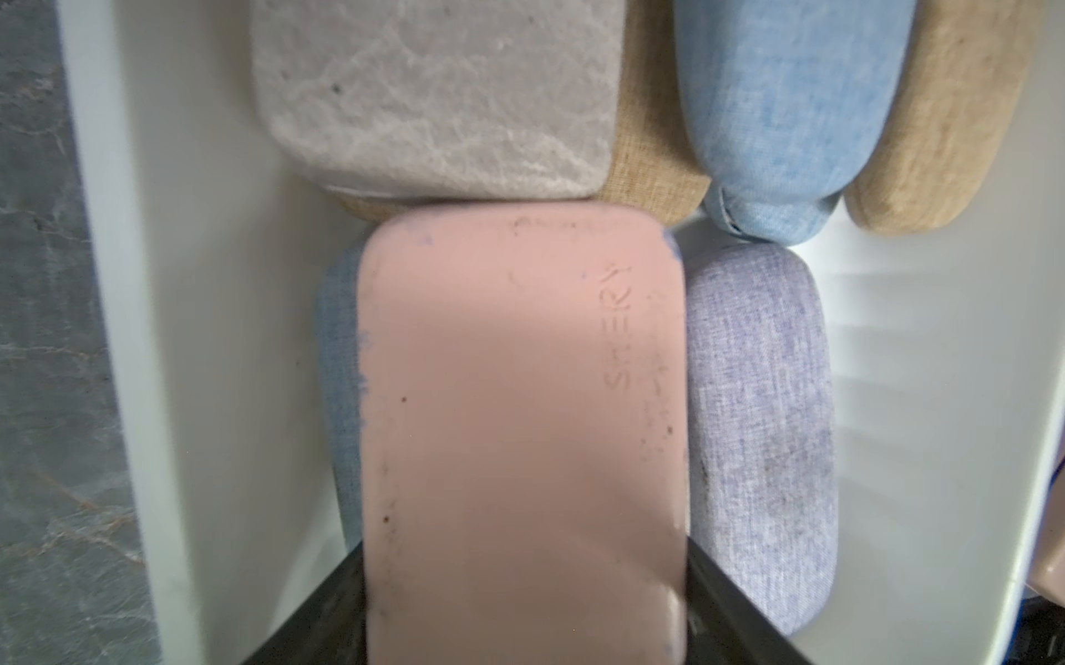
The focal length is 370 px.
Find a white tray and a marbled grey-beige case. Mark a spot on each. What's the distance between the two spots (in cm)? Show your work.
White tray: pixel (172, 114), depth ≈ 6.6 cm
Marbled grey-beige case: pixel (419, 98), depth ≈ 6.6 cm
Difference across the image ≈ 4.4 cm
Depth difference = 6.6 - 6.6 = 0.0 cm
Distance = √(difference across the image² + depth difference²) = √(4.4² + 0.0²) = 4.4 cm
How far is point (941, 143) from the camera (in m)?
0.107
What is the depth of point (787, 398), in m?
0.140
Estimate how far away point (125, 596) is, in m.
0.132
